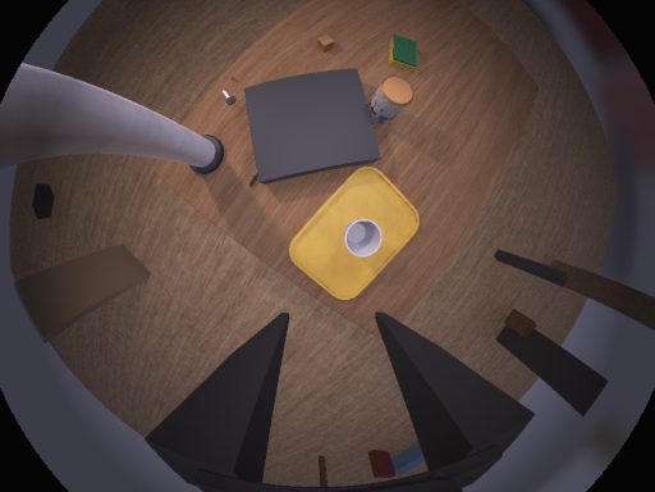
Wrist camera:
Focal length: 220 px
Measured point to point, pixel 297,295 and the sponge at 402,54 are one hundred twenty-eight centimetres apart.
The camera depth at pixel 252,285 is one hundred thirty centimetres.
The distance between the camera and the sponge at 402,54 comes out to thirty-seven centimetres.
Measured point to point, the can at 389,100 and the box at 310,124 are sixteen centimetres apart.
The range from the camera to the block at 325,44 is thirty-seven centimetres.
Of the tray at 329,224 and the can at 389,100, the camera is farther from the tray.
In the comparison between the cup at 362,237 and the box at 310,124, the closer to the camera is the box.
